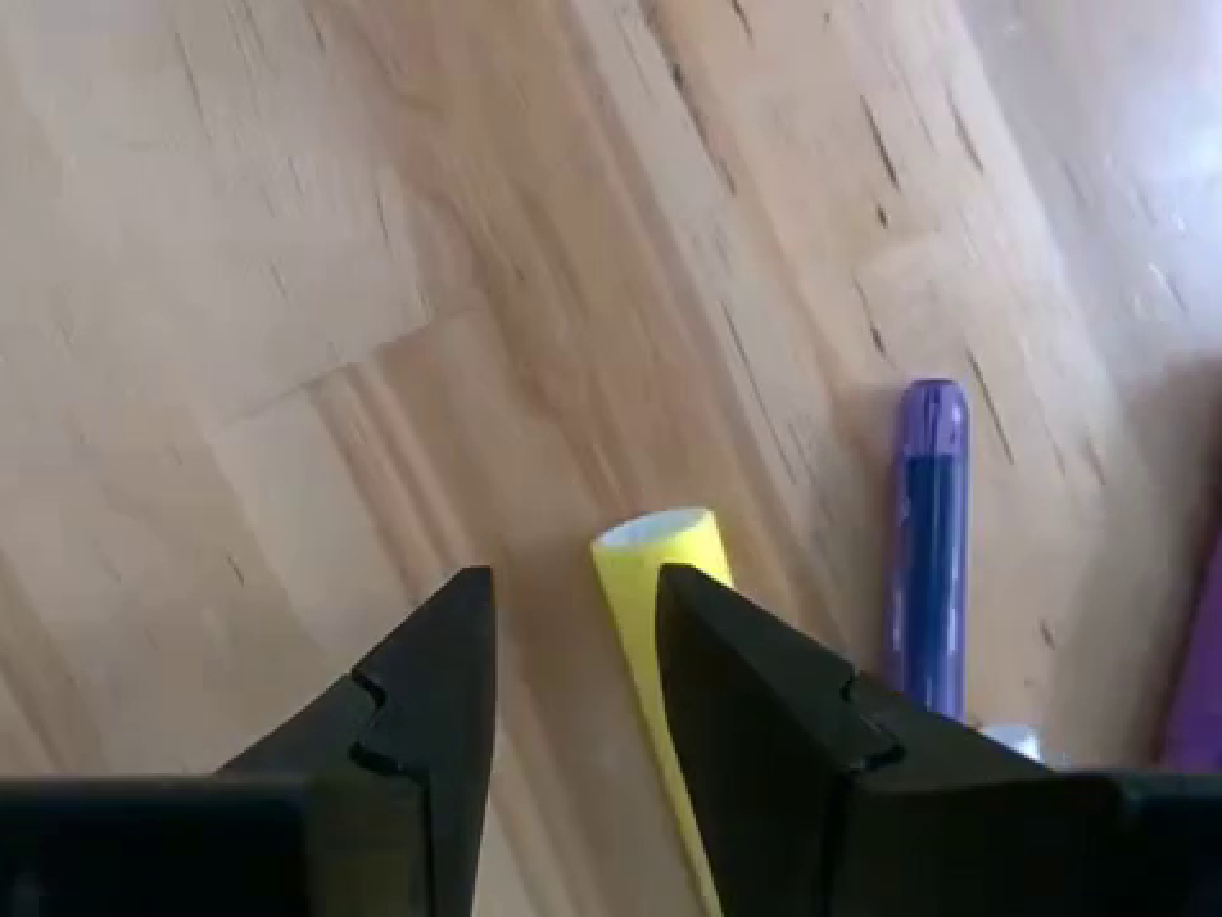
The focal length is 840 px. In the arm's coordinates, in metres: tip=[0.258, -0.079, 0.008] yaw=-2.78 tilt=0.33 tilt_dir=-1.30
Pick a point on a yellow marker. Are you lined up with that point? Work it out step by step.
Yellow marker: pixel (671, 535)
Spot straight below the gripper: (570, 570)
Offset right in the picture ≈ 0.014 m
Offset up in the picture ≈ 0.006 m
Picture right, in the arm's axes = (cos(yaw), sin(yaw)) = (cos(-2.78), sin(-2.78)) = (-0.935, -0.354)
Picture up, in the arm's axes = (-sin(yaw), cos(yaw)) = (0.354, -0.935)
Move = offset right · picture right + offset up · picture up = 0.014 · (-0.935, -0.354) + 0.006 · (0.354, -0.935) = (-0.011, -0.011) m
New position = tip + move = (0.258, -0.079) + (-0.011, -0.011) = (0.247, -0.090) m
Length of the move = √((-0.011)² + (-0.011)²) = 0.016 m
Lined up (within 0.02 m)? 0.016 < 0.02, so yes
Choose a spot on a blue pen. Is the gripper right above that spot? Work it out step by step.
Blue pen: pixel (933, 430)
Spot straight below the gripper: (570, 570)
Offset right in the picture ≈ 0.056 m
Offset up in the picture ≈ 0.021 m
Picture right, in the arm's axes = (cos(yaw), sin(yaw)) = (cos(-2.78), sin(-2.78)) = (-0.935, -0.354)
Picture up, in the arm's axes = (-sin(yaw), cos(yaw)) = (0.354, -0.935)
Move = offset right · picture right + offset up · picture up = 0.056 · (-0.935, -0.354) + 0.021 · (0.354, -0.935) = (-0.045, -0.039) m
New position = tip + move = (0.258, -0.079) + (-0.045, -0.039) = (0.213, -0.118) m
Length of the move = √((-0.045)² + (-0.039)²) = 0.060 m
Lined up (within 0.02 m)? 0.060 ≥ 0.02, so no
